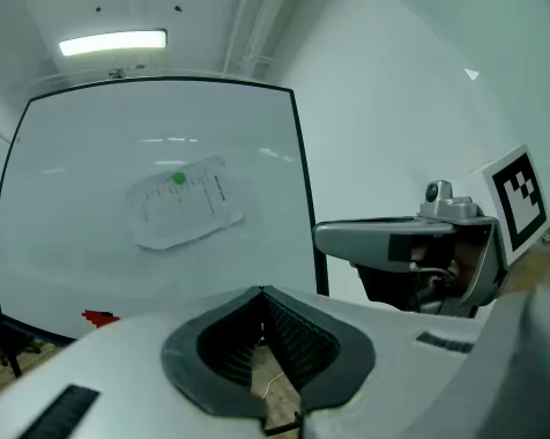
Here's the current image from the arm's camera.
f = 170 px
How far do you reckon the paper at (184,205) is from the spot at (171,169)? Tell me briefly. About 11.5 cm, straight-line.
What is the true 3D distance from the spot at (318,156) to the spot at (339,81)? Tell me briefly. Approximately 58.1 cm.
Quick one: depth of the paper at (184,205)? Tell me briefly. 43.6 cm.
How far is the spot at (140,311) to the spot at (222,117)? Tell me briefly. Somewhere around 63.4 cm.
